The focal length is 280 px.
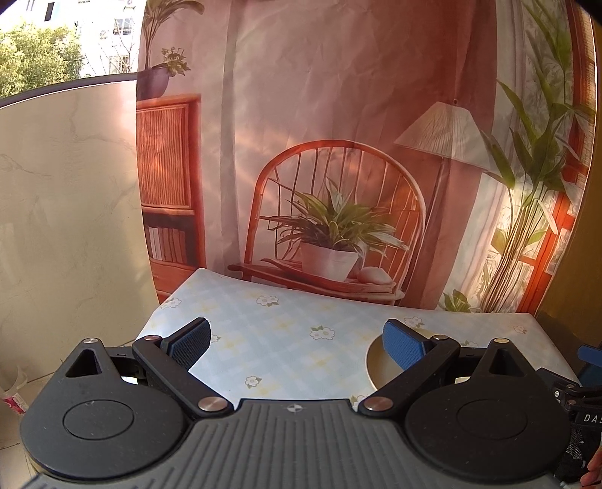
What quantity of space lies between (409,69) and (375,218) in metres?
0.34

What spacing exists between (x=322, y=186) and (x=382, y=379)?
1.344 feet

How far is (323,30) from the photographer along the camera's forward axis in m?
0.44

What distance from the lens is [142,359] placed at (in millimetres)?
79

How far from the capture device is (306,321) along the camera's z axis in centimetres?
52.4

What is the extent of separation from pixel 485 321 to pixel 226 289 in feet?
2.00

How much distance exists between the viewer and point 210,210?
66.8cm

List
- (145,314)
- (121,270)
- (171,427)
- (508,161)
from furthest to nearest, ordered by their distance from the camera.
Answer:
(145,314) → (121,270) → (508,161) → (171,427)

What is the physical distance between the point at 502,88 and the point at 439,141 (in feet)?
0.74

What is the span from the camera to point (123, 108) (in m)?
0.68

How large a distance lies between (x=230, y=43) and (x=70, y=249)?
786 millimetres

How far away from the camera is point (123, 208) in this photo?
822mm

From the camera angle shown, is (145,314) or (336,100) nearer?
(336,100)

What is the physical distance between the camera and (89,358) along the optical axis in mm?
77

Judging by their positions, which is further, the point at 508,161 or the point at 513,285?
the point at 513,285

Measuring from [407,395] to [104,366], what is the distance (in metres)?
0.09

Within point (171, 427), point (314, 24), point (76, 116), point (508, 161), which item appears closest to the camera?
point (171, 427)

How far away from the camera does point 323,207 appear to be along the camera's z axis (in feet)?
2.05

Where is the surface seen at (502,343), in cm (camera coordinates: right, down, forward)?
(7.7, 3.3, 8.0)

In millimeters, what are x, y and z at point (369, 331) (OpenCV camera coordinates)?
(139, 147, 511)

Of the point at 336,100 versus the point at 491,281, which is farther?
the point at 491,281

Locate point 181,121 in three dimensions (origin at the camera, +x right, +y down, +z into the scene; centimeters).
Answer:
(-26.6, -31.0, 56.5)

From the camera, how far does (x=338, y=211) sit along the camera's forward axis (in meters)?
0.62
